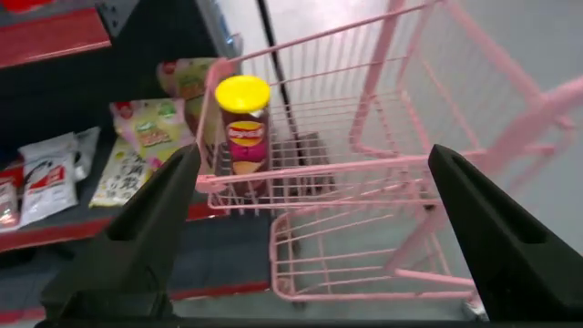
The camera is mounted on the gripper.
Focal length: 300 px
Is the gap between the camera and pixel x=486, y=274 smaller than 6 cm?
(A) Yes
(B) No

B

